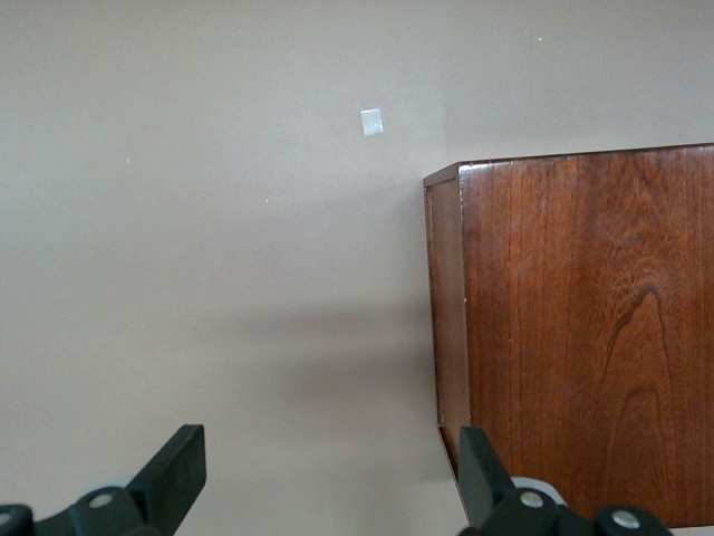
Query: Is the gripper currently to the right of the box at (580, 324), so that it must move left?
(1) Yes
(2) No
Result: 2
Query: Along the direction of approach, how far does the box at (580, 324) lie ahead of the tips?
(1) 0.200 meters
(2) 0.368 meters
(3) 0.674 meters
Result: 1
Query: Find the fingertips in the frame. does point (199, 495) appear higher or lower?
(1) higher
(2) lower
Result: 2
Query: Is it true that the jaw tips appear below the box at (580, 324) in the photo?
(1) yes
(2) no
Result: 1
